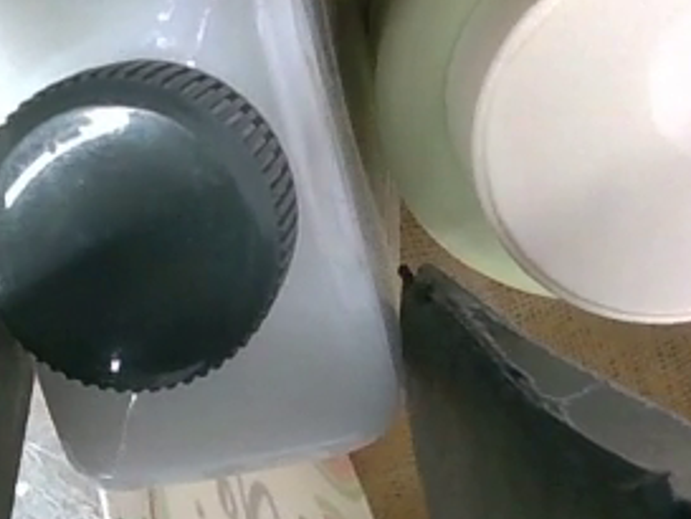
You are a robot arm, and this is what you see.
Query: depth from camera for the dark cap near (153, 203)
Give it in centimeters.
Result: Roughly 10.5 cm from the viewpoint.
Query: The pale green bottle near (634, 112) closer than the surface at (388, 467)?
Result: yes
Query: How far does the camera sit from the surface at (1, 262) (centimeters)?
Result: The surface at (1, 262) sits about 10.7 cm away.
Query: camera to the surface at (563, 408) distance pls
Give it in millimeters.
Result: 94 mm.
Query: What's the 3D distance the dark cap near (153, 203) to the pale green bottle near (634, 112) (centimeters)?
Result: About 5.9 cm, straight-line.
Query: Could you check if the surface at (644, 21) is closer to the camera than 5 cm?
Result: no
